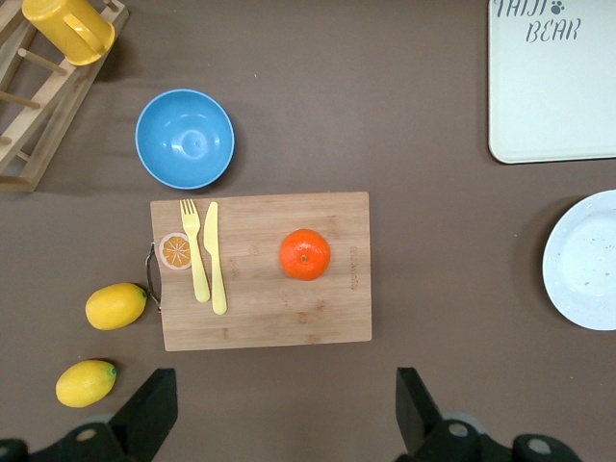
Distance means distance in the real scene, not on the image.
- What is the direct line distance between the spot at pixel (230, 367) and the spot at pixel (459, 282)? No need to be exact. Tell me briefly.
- Estimated: 16 inches.
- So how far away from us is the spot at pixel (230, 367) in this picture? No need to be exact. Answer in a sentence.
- The depth is 24 inches.
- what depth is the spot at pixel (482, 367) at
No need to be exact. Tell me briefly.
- 24 inches.
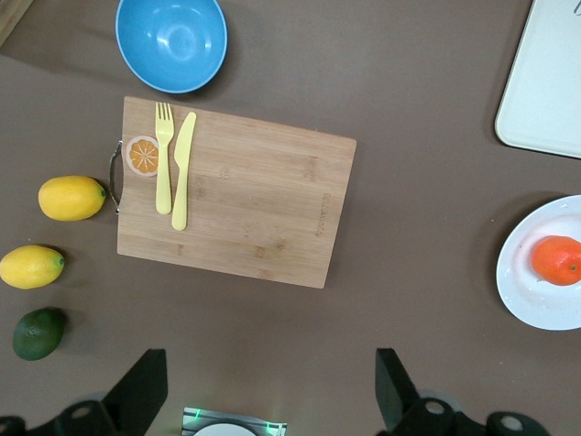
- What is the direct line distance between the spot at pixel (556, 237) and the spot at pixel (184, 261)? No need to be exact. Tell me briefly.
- Estimated: 23 inches.
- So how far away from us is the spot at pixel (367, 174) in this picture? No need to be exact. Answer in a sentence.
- The depth is 21 inches.
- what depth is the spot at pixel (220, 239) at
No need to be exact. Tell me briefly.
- 21 inches.
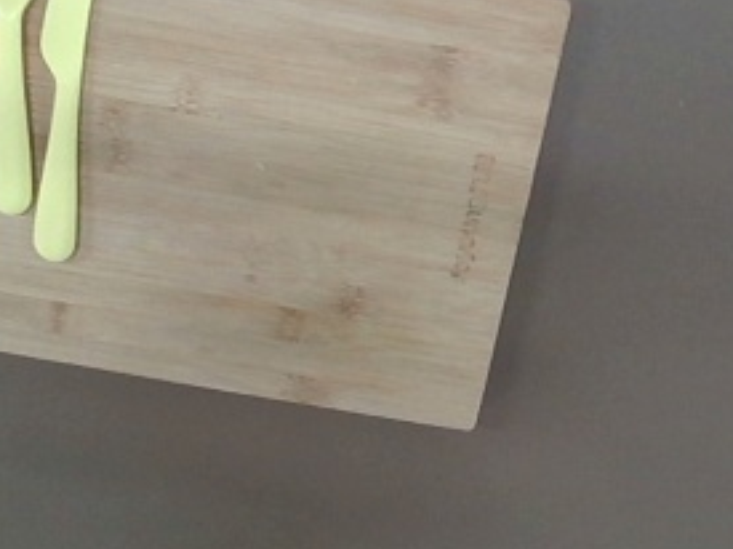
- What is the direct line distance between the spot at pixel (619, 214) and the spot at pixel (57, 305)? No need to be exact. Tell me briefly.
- Estimated: 12 inches.
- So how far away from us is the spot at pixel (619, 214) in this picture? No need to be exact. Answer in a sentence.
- The depth is 21 inches.
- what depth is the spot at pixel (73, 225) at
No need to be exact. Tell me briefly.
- 21 inches.
